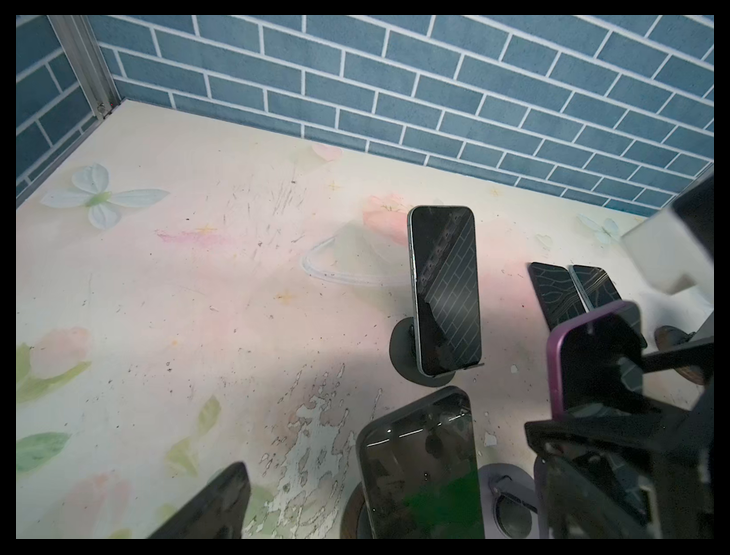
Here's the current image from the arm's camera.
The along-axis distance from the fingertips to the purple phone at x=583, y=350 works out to 7cm.
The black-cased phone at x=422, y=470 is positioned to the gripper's right.
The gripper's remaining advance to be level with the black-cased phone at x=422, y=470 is 5cm.
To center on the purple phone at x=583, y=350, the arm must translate right.
